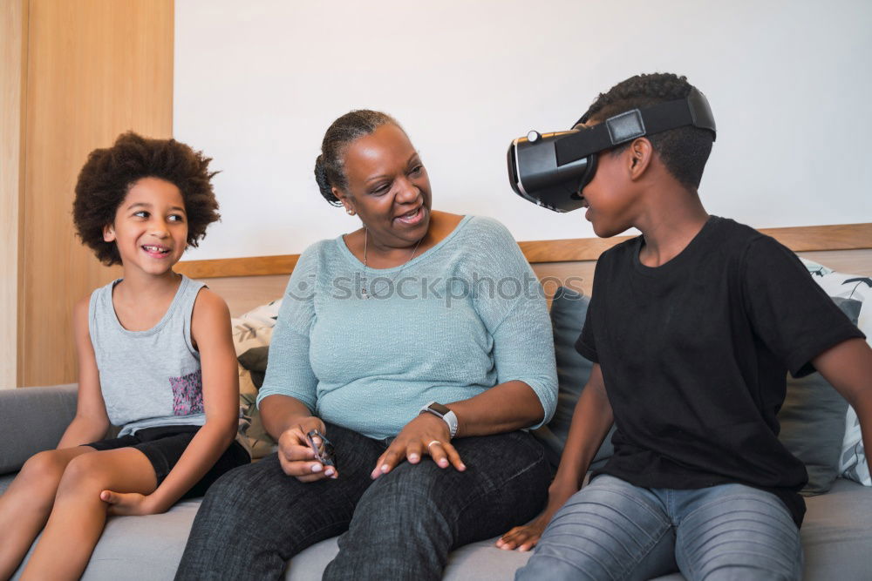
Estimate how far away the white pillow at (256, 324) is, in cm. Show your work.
Opposite edges: (231, 321), (281, 302)
Actual size ≈ 14.3 cm
Apparent size = √((281 − 231)² + (321 − 302)²) = 53 px
Focal length ≈ 730 px
Distance from the camera = focal length × actual size ÷ apparent size = 730 × 14.3 ÷ 53 = 197.0 cm
